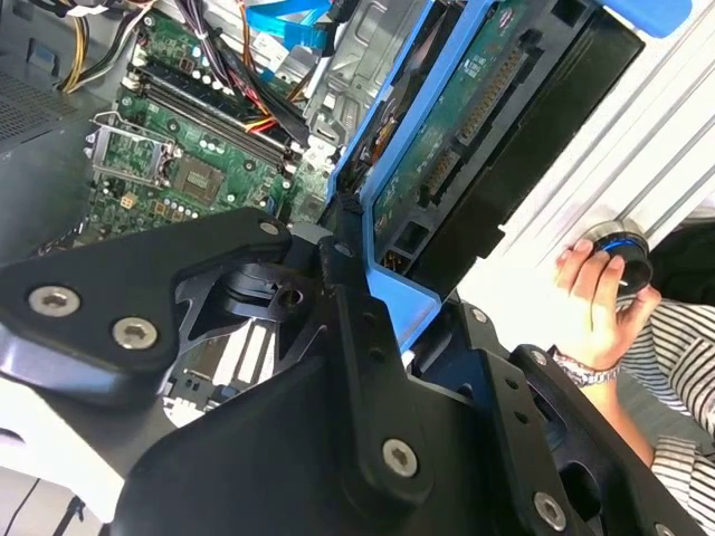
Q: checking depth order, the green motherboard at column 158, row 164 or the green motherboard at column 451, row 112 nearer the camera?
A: the green motherboard at column 451, row 112
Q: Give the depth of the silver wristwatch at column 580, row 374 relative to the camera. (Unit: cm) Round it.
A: approx. 50 centimeters
